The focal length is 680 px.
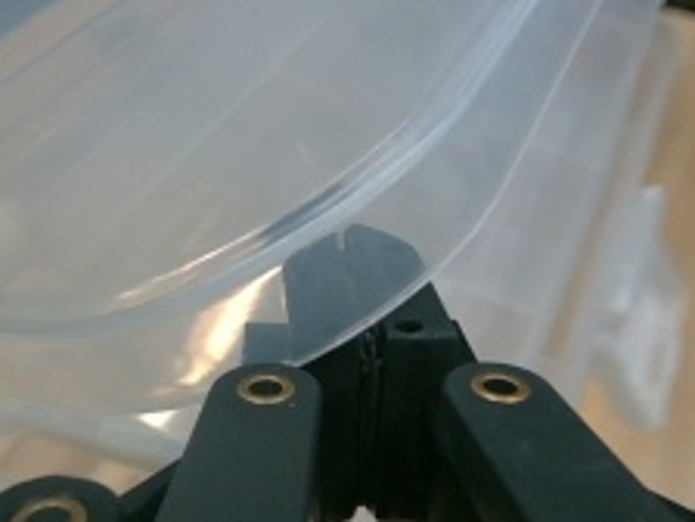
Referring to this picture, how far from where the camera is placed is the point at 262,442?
0.067 meters

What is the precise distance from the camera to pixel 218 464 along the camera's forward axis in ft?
0.209

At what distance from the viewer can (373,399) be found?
8.9 cm

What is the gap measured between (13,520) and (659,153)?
1.429 feet

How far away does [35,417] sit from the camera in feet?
0.880

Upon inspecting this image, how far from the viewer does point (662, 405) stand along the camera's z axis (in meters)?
0.299

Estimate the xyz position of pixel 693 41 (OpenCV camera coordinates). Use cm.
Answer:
(25.2, -16.0, 52.3)

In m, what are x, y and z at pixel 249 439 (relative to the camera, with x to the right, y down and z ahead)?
(-0.010, 0.018, 0.068)

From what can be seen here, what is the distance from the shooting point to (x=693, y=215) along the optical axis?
38.7cm

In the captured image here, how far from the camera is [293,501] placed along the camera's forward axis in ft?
0.193

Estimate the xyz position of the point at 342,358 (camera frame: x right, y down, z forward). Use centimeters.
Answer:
(-0.1, 1.3, 9.1)

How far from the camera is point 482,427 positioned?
0.070 m

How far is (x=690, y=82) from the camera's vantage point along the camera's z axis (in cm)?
48.4
